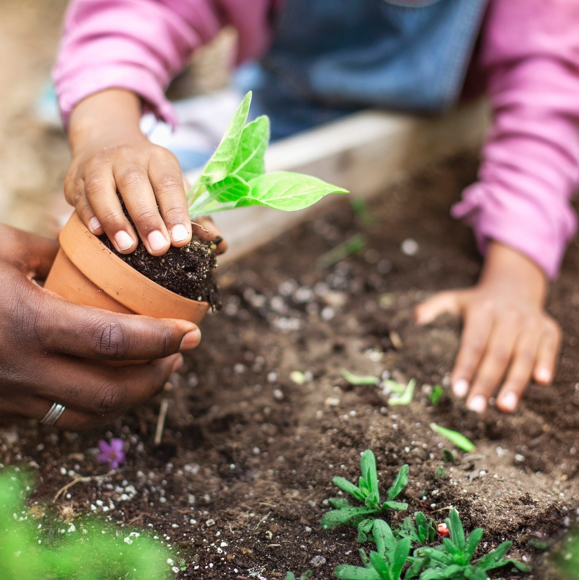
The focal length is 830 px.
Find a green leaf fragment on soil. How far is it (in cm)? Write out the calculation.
Location: (454, 437)
Endpoints: (430, 424), (474, 448)
Size in pixels = √((474 − 430)² + (448 − 424)²) = 50 px
Actual size ≈ 3.2 cm
Depth = focal length × actual size ÷ size in pixels = 830 × 3.2 ÷ 50 = 53.1 cm
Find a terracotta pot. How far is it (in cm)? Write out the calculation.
Location: (111, 280)
Endpoints: (58, 254), (198, 320)
Size in pixels = √((198 − 58)² + (320 − 254)²) = 155 px
Actual size ≈ 8.7 cm
Depth = focal length × actual size ÷ size in pixels = 830 × 8.7 ÷ 155 = 46.6 cm
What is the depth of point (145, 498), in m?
0.509
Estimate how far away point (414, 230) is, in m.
0.797
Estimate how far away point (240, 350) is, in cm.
64.0
